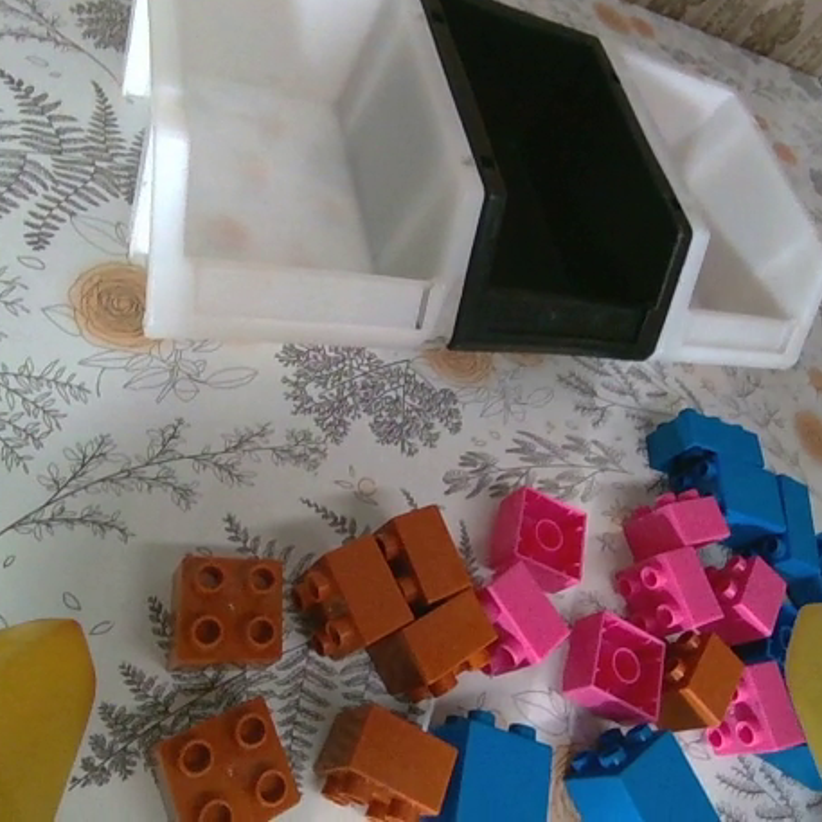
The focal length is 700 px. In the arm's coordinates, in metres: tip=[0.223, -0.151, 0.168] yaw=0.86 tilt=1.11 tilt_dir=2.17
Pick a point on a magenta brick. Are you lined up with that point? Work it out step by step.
Magenta brick: at (612, 670)
Spot straight below the gripper: (216, 757)
Gap right in the picture ≈ 0.143 m
Gap up in the picture ≈ 0.036 m
Picture right, in the arm's axes = (cos(yaw), sin(yaw)) = (cos(0.86), sin(0.86)) = (0.652, 0.758)
Picture up, in the arm's axes = (-sin(yaw), cos(yaw)) = (-0.758, 0.652)
Move = gap right * picture right + gap up * picture up = 0.143 * (0.652, 0.758) + 0.036 * (-0.758, 0.652) = (0.066, 0.132) m
Target = tip + move = (0.223, -0.151) + (0.066, 0.132) = (0.289, -0.019) m
Distance to move = sqrt(0.066^2 + 0.132^2) = 0.148 m
Lined up (within 0.02 m)? 0.148 >= 0.02, so no
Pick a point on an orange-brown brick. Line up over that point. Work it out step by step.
Orange-brown brick: at (380, 763)
Spot straight below the gripper: (216, 757)
Gap right in the picture ≈ 0.045 m
Gap up in the picture ≈ -0.001 m
Picture right, in the arm's axes = (cos(yaw), sin(yaw)) = (cos(0.86), sin(0.86)) = (0.652, 0.758)
Picture up, in the arm's axes = (-sin(yaw), cos(yaw)) = (-0.758, 0.652)
Move = gap right * picture right + gap up * picture up = 0.045 * (0.652, 0.758) + (-0.001) * (-0.758, 0.652) = (0.030, 0.033) m
Target = tip + move = (0.223, -0.151) + (0.030, 0.033) = (0.253, -0.118) m
Distance to move = sqrt(0.030^2 + 0.033^2) = 0.045 m
Lined up before the move (within 0.02 m)? 0.045 >= 0.02, so no
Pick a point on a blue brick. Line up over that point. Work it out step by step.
Blue brick: at (637, 777)
Spot straight below the gripper: (216, 757)
Gap right in the picture ≈ 0.140 m
Gap up in the picture ≈ -0.002 m
Picture right, in the arm's axes = (cos(yaw), sin(yaw)) = (cos(0.86), sin(0.86)) = (0.652, 0.758)
Picture up, in the arm's axes = (-sin(yaw), cos(yaw)) = (-0.758, 0.652)
Move = gap right * picture right + gap up * picture up = 0.140 * (0.652, 0.758) + (-0.002) * (-0.758, 0.652) = (0.093, 0.105) m
Target = tip + move = (0.223, -0.151) + (0.093, 0.105) = (0.316, -0.046) m
Distance to move = sqrt(0.093^2 + 0.105^2) = 0.140 m
Lined up before the move (within 0.02 m)? 0.140 >= 0.02, so no
